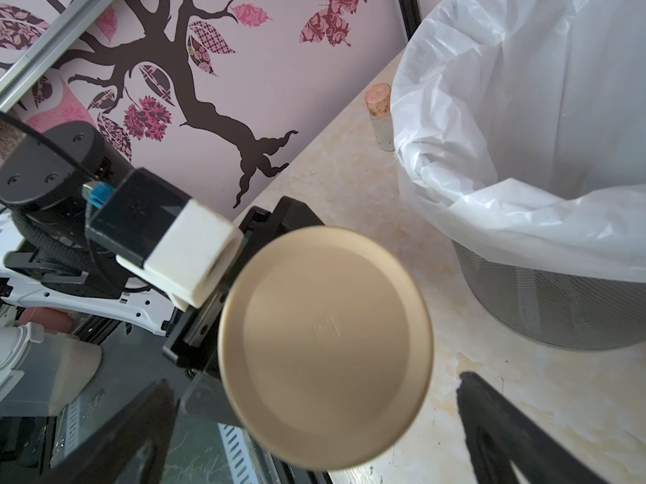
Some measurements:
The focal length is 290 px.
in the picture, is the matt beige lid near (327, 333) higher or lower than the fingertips The matt beige lid near (327, 333) is higher in the picture.
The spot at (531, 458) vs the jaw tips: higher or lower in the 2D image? The spot at (531, 458) is lower in the 2D image.
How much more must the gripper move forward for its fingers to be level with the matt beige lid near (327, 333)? About 1.7 centimeters along the axis.
